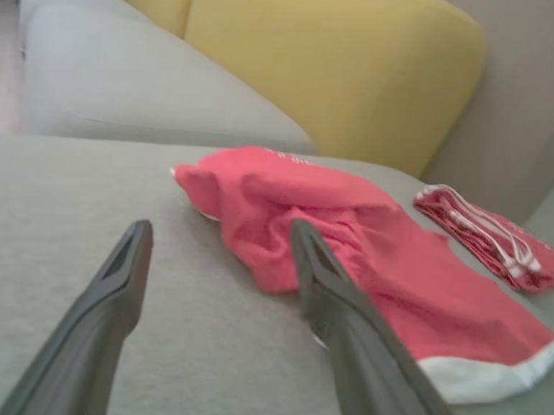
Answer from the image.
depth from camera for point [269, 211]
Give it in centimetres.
Roughly 24.3 centimetres.
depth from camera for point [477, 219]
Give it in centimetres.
Roughly 47.1 centimetres.
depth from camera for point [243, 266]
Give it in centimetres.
Roughly 25.7 centimetres.
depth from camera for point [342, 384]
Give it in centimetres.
Roughly 7.5 centimetres.
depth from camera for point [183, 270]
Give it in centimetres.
Roughly 23.0 centimetres.
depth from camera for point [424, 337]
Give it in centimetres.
Roughly 25.9 centimetres.
